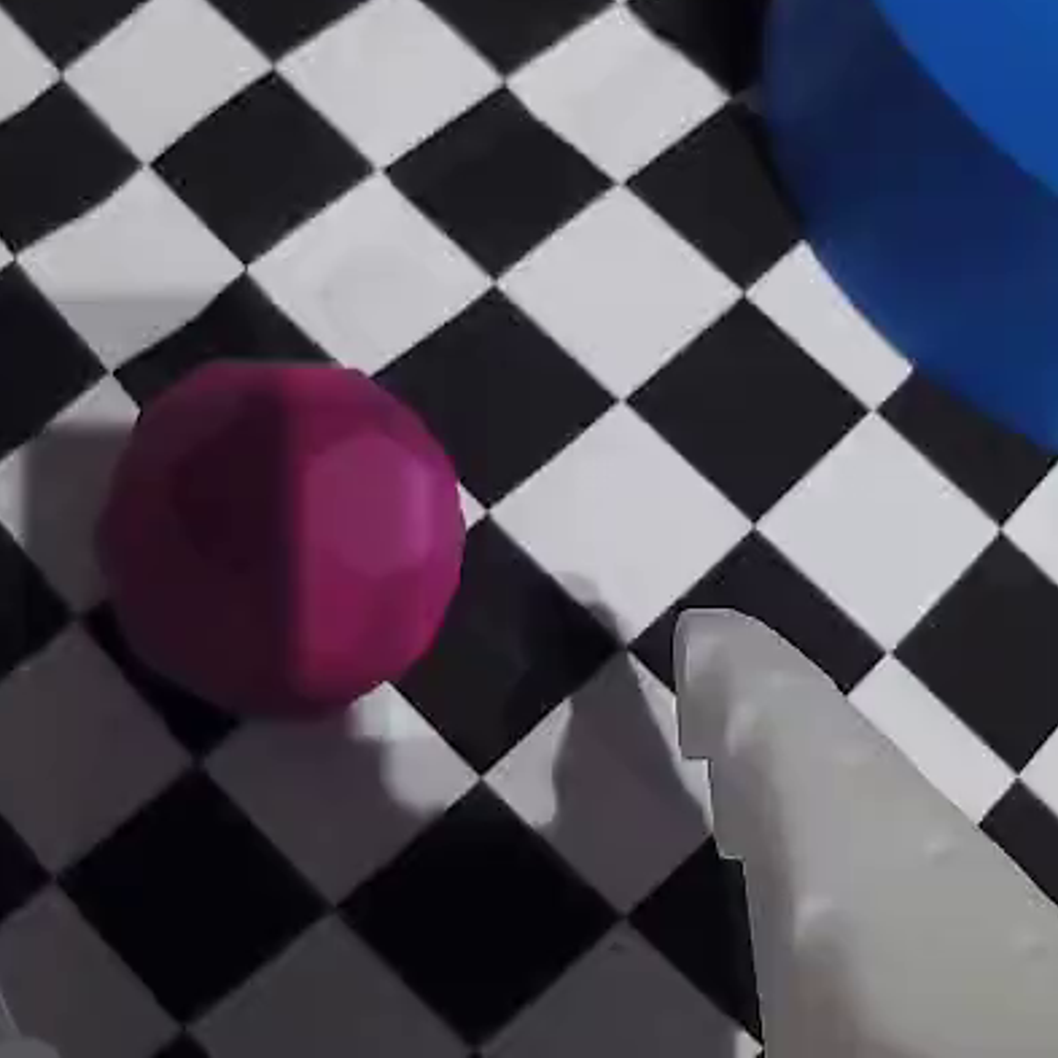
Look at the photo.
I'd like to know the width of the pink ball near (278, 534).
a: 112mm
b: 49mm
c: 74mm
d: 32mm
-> d
